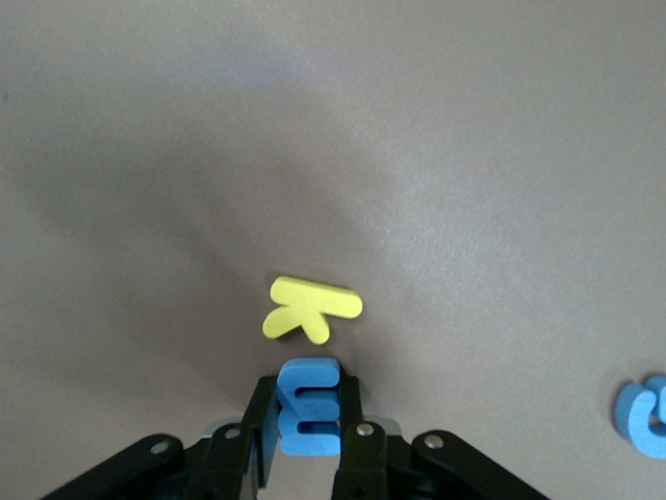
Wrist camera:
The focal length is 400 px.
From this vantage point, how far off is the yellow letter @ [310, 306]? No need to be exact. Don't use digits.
fifteen centimetres

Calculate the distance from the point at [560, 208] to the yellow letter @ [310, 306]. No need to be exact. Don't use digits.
ten centimetres

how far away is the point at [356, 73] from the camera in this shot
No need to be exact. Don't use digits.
fourteen centimetres

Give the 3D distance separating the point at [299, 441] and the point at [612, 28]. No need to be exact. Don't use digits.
nineteen centimetres

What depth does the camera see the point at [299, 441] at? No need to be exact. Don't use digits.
fifteen centimetres

